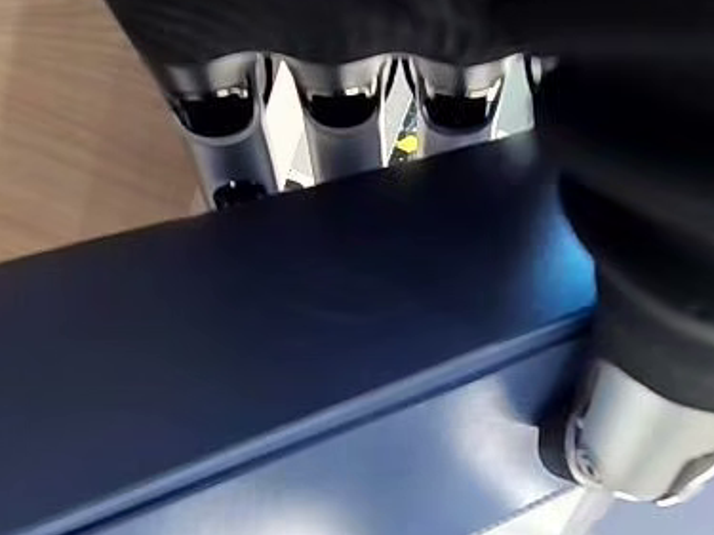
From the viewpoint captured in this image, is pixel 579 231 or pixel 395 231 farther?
pixel 395 231

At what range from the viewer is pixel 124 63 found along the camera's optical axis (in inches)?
22.89

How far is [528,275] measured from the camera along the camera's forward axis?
89mm

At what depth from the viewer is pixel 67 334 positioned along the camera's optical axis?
0.092 metres

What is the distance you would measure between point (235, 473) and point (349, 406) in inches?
0.67

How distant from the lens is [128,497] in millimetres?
73

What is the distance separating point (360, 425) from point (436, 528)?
0.170 ft

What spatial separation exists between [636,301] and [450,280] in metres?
0.034

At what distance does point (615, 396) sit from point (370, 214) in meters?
0.053

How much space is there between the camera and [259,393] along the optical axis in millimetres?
81

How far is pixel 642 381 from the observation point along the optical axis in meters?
0.066

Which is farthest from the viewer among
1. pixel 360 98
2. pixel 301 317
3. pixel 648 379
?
pixel 360 98

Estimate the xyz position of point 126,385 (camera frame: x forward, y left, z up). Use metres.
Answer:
(0.085, 0.032, -0.017)

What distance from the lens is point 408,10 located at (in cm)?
6.7

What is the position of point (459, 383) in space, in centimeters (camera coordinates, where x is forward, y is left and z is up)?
(7.8, -1.4, -1.6)

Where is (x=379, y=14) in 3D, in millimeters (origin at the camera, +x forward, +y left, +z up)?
(70, -3, 28)

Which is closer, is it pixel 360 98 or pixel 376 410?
pixel 376 410

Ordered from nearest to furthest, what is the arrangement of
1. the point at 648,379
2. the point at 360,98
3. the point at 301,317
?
the point at 648,379
the point at 301,317
the point at 360,98

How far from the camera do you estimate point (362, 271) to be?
9.4 cm

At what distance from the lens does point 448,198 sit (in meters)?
0.106

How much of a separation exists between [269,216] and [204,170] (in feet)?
0.128

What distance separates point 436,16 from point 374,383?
0.045m

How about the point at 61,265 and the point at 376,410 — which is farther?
the point at 61,265
